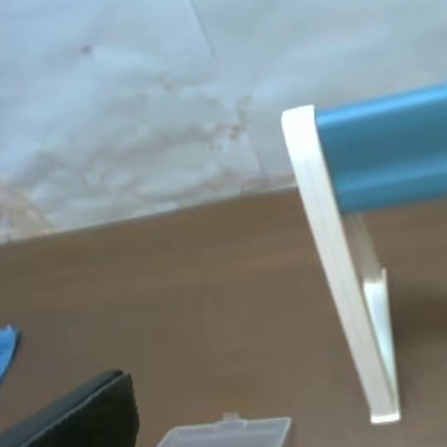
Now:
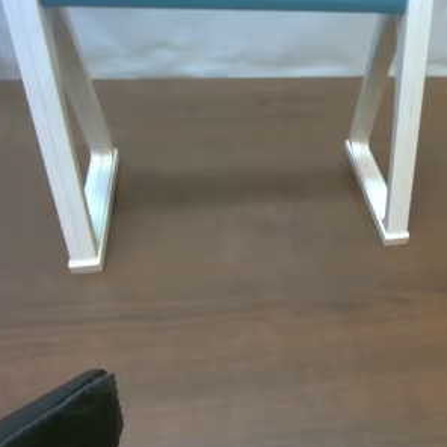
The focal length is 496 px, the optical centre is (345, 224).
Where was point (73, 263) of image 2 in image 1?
[375, 418]
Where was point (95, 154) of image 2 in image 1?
[369, 282]
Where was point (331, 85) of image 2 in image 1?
out of view
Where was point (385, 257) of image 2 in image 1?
out of view
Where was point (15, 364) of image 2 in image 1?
out of view
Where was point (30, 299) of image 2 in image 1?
out of view
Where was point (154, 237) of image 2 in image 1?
[442, 377]
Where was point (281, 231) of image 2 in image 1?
out of view
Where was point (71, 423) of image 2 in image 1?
on the gripper
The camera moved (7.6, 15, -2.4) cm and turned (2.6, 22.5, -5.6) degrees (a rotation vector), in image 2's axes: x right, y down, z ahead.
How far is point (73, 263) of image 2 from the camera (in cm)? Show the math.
Match in image 1: (375, 418)
Lens distortion: small
With the camera's turn undone = (375, 418) rotated by (-2.6, -22.5, 5.6) degrees = (150, 450)
Disparity in y = 450 − 263 = 187 px
Pixels from centre = 450 − 224 = 226 px
Depth = (focal length × move down − pixels from centre × move ahead) ÷ disparity = (496 × 15 − 226 × (-2.4)) ÷ 187 = (7440 − (-542.4)) ÷ 187 = 7982.4 ÷ 187 = 42.7 cm
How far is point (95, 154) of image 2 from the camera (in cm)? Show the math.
Match in image 1: (369, 282)
Lens distortion: small
With the camera's turn undone = (369, 282) rotated by (-2.6, -22.5, 5.6) degrees = (159, 302)
Disparity in y = 302 − 154 = 148 px
Pixels from centre = 302 − 224 = 78 px
Depth = (focal length × move down − pixels from centre × move ahead) ÷ disparity = (496 × 15 − 78 × (-2.4)) ÷ 148 = (7440 − (-187.2)) ÷ 148 = 7627.2 ÷ 148 = 51.5 cm
